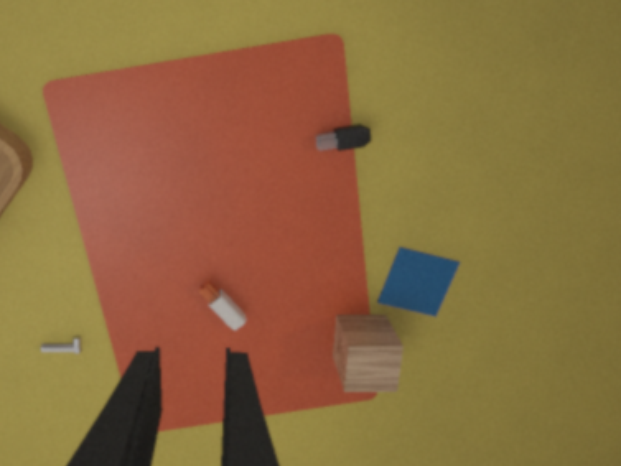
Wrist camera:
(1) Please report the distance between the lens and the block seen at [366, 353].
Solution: 0.427 m.
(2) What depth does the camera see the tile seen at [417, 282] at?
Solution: 0.461 m.
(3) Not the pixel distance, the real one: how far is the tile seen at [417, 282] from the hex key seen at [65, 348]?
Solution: 0.313 m.
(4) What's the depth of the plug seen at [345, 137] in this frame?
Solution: 0.380 m.
